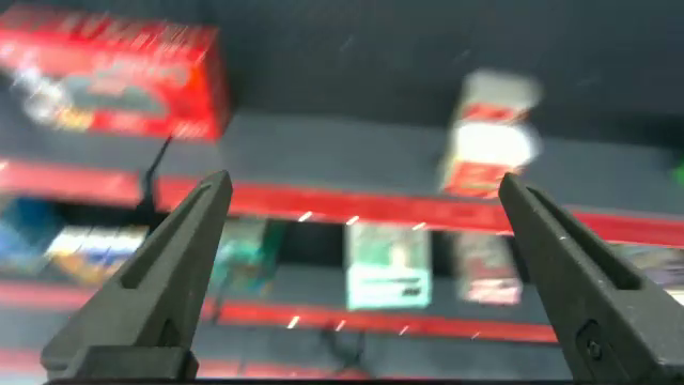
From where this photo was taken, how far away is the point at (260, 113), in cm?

51 cm

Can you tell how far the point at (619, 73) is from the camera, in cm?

62 cm

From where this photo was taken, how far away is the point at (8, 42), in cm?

38 cm

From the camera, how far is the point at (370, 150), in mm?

483 mm

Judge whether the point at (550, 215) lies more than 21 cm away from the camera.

nope

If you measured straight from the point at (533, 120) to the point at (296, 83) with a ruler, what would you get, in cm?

38 cm

